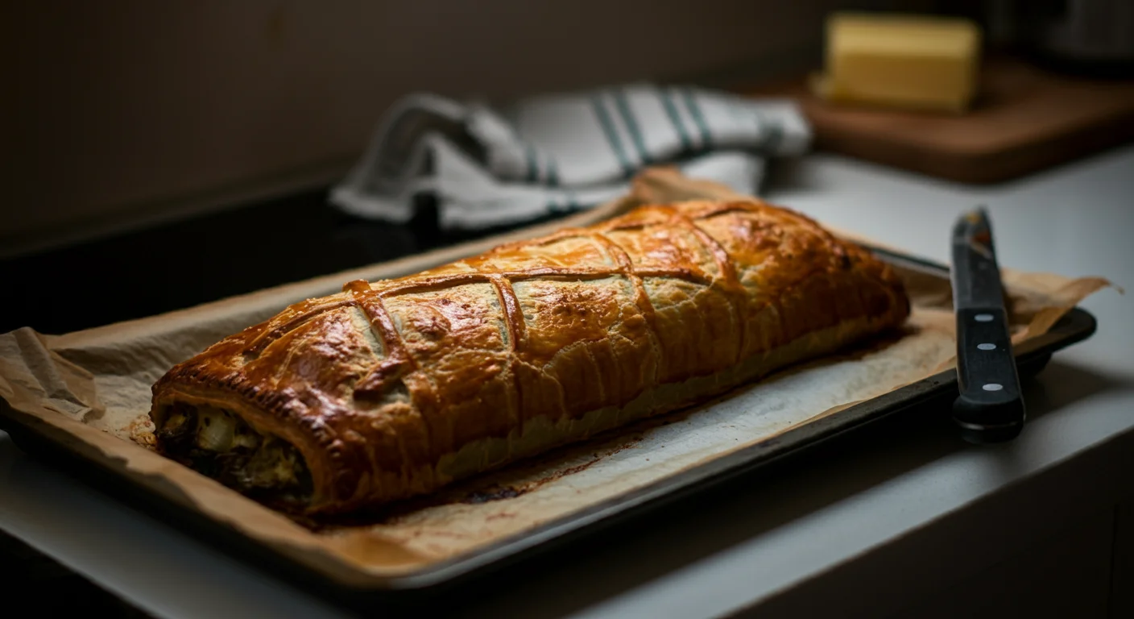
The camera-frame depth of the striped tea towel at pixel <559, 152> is 108.0 cm.
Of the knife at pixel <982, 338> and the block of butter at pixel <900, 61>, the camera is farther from the block of butter.
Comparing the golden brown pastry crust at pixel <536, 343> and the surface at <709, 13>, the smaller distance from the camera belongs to the golden brown pastry crust at pixel <536, 343>.
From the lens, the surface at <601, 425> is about 75.5 cm away.
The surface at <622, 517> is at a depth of 67.6 cm.
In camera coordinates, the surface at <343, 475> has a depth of 69.1 cm.
